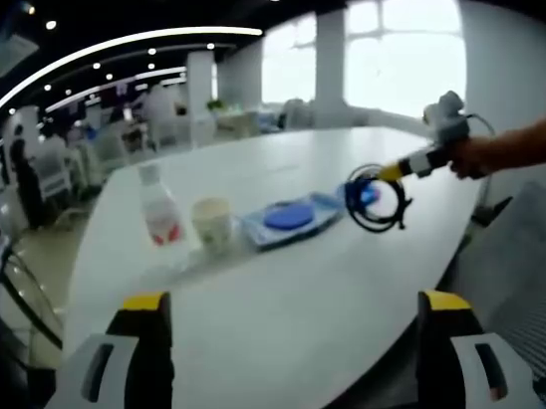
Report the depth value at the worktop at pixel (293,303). 25.9 centimetres.
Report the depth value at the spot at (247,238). 38.9 centimetres.
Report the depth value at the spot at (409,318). 20.6 centimetres.
